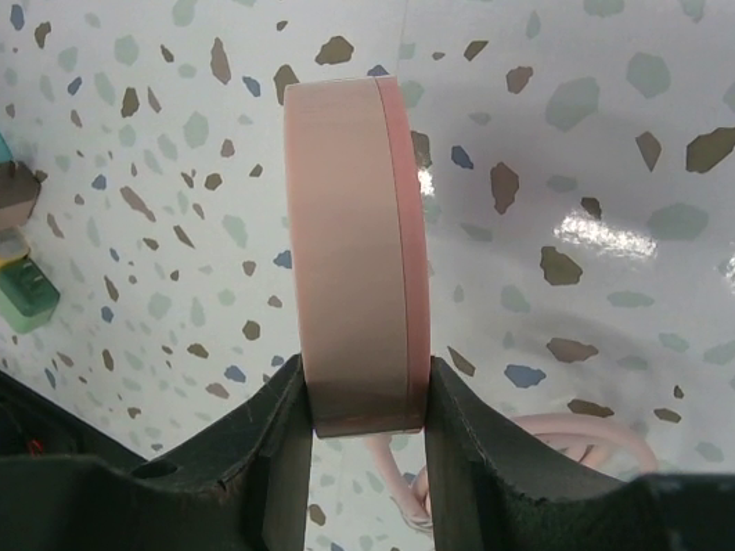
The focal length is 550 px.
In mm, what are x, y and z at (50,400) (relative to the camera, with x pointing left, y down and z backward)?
(295, 117, -501)

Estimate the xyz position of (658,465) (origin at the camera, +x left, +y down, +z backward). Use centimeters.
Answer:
(-12.9, 8.4, -23.4)

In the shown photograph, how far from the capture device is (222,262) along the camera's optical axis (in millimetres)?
322

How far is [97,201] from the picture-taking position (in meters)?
0.358

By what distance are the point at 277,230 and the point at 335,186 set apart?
0.184m

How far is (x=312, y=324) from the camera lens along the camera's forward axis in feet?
0.379

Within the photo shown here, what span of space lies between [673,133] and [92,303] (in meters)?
0.387

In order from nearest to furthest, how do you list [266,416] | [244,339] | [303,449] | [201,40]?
1. [266,416]
2. [303,449]
3. [201,40]
4. [244,339]

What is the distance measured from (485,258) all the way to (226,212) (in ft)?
0.486

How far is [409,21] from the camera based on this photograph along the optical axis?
0.722ft

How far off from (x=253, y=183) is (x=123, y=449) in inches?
12.10

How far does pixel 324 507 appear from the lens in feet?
1.181

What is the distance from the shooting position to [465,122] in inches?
8.79

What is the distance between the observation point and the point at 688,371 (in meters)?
0.214

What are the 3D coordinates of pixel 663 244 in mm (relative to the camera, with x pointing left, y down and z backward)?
(-111, -12, -203)

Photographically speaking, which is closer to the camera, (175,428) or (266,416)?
(266,416)

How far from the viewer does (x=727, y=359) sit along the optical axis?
0.205m

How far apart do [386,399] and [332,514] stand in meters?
0.271

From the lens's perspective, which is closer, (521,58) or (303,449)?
(303,449)

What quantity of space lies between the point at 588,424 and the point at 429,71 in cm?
16.6

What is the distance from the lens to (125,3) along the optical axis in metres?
0.287

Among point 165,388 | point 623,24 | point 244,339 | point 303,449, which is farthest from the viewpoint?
point 165,388

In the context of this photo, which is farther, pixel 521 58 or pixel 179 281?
pixel 179 281
